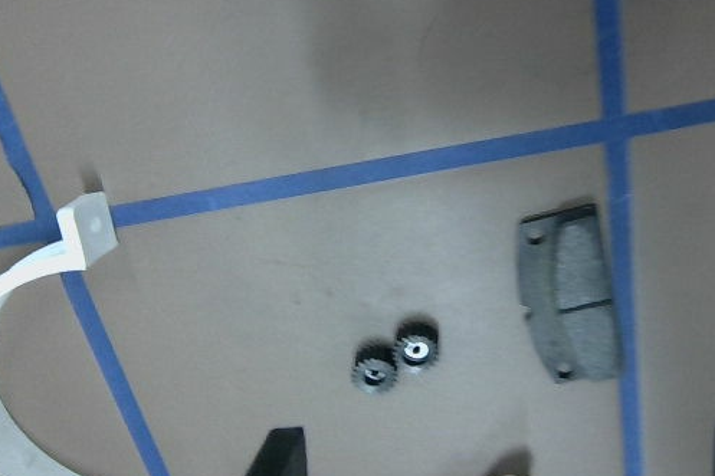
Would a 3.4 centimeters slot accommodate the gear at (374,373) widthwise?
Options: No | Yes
Yes

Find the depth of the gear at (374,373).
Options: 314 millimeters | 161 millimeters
314 millimeters

